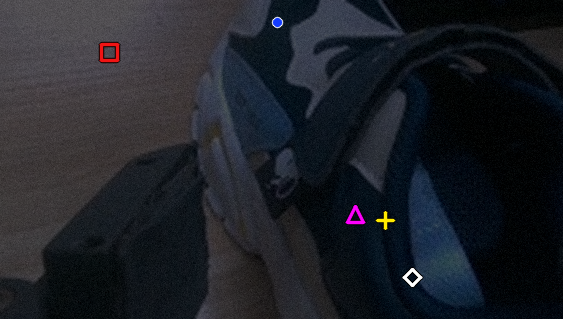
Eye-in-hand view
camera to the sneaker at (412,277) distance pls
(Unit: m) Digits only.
0.123

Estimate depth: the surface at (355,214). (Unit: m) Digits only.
0.132

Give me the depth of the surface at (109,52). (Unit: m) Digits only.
0.244

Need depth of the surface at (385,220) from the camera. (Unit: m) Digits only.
0.128

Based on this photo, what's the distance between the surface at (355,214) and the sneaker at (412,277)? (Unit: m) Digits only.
0.019

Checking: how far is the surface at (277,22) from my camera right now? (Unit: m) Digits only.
0.213

